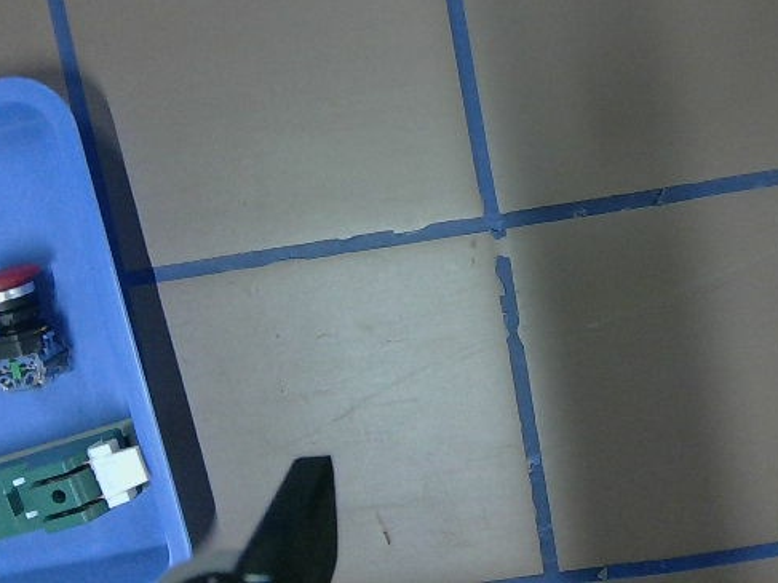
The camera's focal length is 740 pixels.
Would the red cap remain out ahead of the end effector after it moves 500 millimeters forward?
No.

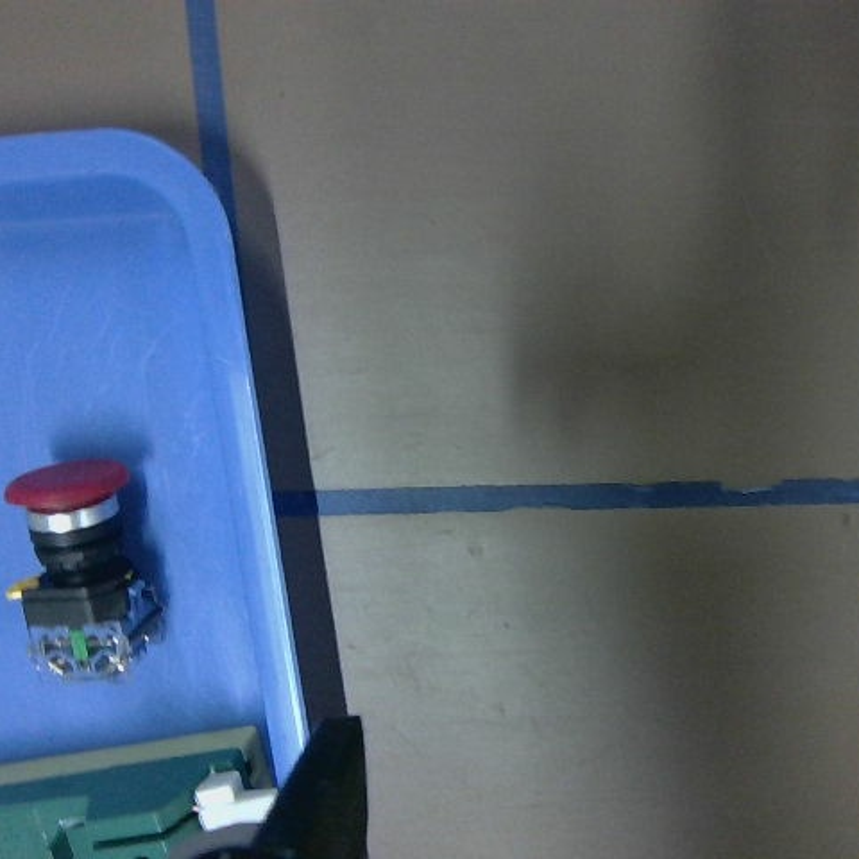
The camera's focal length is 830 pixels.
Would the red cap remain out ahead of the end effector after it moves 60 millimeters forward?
Yes.

